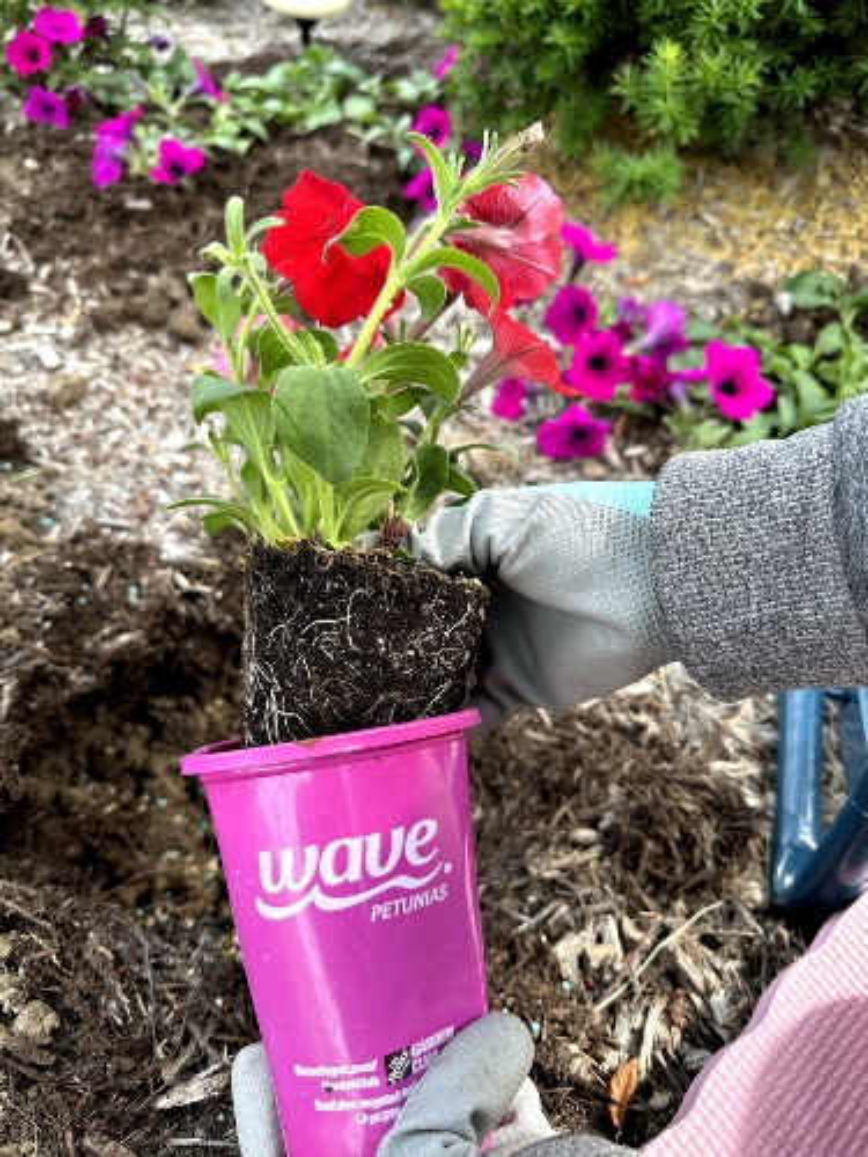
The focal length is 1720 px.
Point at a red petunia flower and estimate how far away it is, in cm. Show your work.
Location: (315, 267)
Edges: (295, 183), (352, 320)
Apparent size = sqrt((352 - 295)^2 + (320 - 183)^2) = 148 px
True size ≈ 5.8 cm
Depth = focal length * true size / apparent size = 1720 * 5.8 / 148 = 67.4 cm
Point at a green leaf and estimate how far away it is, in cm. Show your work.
Location: (322, 419)
Edges: (304, 366), (346, 480)
Apparent size = sqrt((346 - 304)^2 + (480 - 366)^2) = 121 px
True size ≈ 4.2 cm
Depth = focal length * true size / apparent size = 1720 * 4.2 / 121 = 59.7 cm
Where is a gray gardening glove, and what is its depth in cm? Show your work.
Location: (556, 588)
Edges: (510, 491), (602, 693)
Apparent size = sqrt((602 - 510)^2 + (693 - 491)^2) = 222 px
True size ≈ 9.3 cm
Depth = focal length * true size / apparent size = 1720 * 9.3 / 222 = 72.1 cm
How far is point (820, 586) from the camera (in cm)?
68.3
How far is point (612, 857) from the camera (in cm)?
86.8
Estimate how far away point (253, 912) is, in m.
0.652
